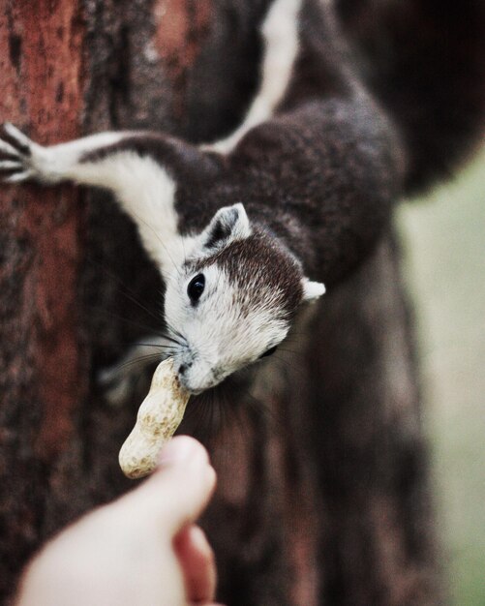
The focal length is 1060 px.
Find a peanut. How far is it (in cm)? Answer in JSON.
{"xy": [154, 422], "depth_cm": 34.4}
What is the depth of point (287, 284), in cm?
39.9
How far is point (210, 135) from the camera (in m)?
0.48
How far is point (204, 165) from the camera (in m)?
0.44
